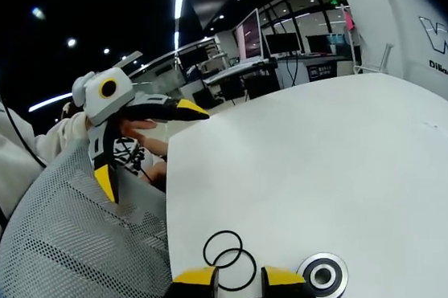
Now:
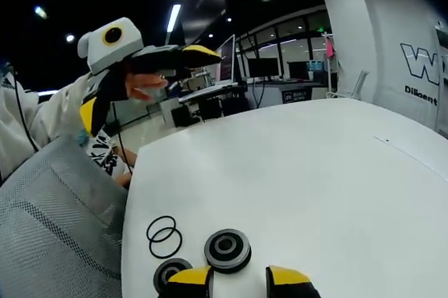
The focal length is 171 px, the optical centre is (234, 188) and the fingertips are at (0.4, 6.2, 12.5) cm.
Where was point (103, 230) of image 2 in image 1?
[143, 247]
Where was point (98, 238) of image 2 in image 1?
[139, 261]
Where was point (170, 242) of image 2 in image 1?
[241, 268]
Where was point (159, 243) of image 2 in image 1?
[226, 269]
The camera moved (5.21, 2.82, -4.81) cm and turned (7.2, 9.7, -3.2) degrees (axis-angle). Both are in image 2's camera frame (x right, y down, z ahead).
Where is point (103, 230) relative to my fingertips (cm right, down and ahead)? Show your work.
In image 1: (143, 247)
Lens distortion: significant, but it mostly cancels in the depth
Corrected for the turn = (143, 247) rotated by (-7.2, -9.7, 3.2) degrees = (90, 274)
Parallax in y = 274 − 230 = 44 px
Pixels from centre = 274 − 188 = 86 px
Depth = (focal length × move down − pixels from centre × move ahead) ÷ parallax = (171 × 2.82 − 86 × (-4.81)) ÷ 44 = (482.22 − (-413.66)) ÷ 44 = 895.88 ÷ 44 = 20.4 cm
Right of the camera ≈ -20.5 cm
Down from the camera ≈ 6.6 cm
Offset = (right, down, depth) − fingertips = (-20.5, 6.6, 20.4) − (0.4, 6.2, 12.5) = (-20.9, 0.4, 7.9) cm
Would the fingertips close on that exact spot? no
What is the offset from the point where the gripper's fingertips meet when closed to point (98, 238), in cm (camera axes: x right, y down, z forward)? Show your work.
In image 1: (139, 261)
Lens distortion: significant, but it mostly cancels in the depth
Corrected for the turn = (139, 261) rotated by (-7.2, -9.7, 3.2) degrees = (82, 292)
Parallax in y = 292 − 238 = 54 px
Pixels from centre = 292 − 188 = 104 px
Depth = (focal length × move down − pixels from centre × move ahead) ÷ parallax = (171 × 2.82 − 104 × (-4.81)) ÷ 54 = (482.22 − (-500.24)) ÷ 54 = 982.46 ÷ 54 = 18.2 cm
Right of the camera ≈ -19.7 cm
Down from the camera ≈ 7.4 cm
Offset = (right, down, depth) − fingertips = (-19.7, 7.4, 18.2) − (0.4, 6.2, 12.5) = (-20.1, 1.2, 5.7) cm
Would the fingertips close on that exact spot? no
